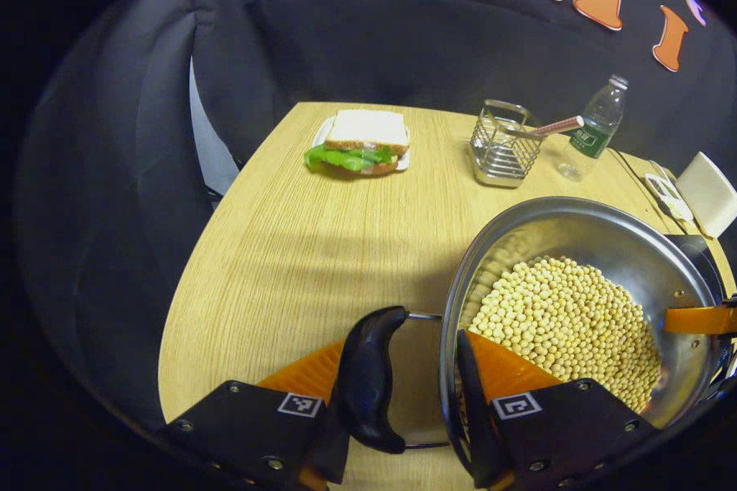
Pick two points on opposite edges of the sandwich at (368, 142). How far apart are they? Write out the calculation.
Physical span ≈ 10.3 cm
Edge pixels: (325, 139), (409, 145)
Span in pixels = √((409 - 325)² + (145 - 139)²) = 84 px
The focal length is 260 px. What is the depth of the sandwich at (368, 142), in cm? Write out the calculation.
Depth = focal length · physical span / span in pixels = 260 · 10.3 / 84 = 31.9 cm
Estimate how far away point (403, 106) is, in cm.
54.7
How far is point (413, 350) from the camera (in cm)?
18.1
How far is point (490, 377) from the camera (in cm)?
8.2
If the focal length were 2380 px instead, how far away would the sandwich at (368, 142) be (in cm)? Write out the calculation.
Depth = focal length · physical span / span in pixels = 2380 · 10.3 / 84 = 291.8 cm
